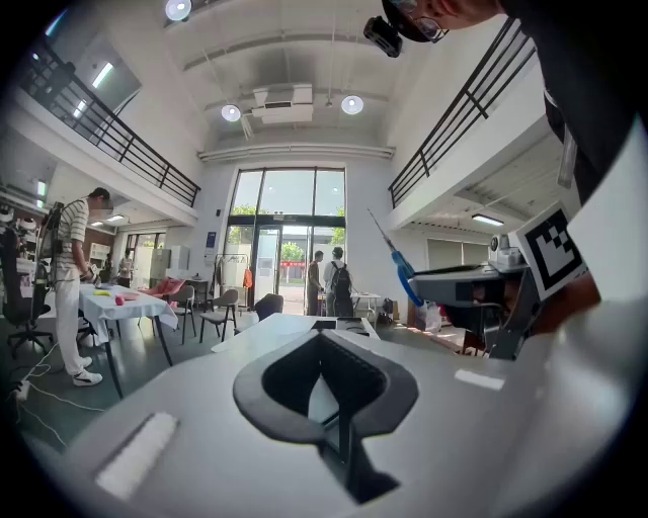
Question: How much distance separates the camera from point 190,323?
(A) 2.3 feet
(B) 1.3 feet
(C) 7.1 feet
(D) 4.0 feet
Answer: (C) 7.1 feet

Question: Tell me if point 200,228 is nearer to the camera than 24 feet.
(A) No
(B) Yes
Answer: (B) Yes

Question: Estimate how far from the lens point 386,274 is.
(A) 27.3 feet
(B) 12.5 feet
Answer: (B) 12.5 feet

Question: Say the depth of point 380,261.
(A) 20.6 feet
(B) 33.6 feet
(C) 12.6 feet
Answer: (C) 12.6 feet

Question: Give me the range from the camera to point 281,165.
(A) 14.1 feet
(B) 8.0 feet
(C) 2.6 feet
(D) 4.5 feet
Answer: (A) 14.1 feet

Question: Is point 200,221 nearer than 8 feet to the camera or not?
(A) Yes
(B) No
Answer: (B) No

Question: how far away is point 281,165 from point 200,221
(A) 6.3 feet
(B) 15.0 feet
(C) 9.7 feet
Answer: (C) 9.7 feet

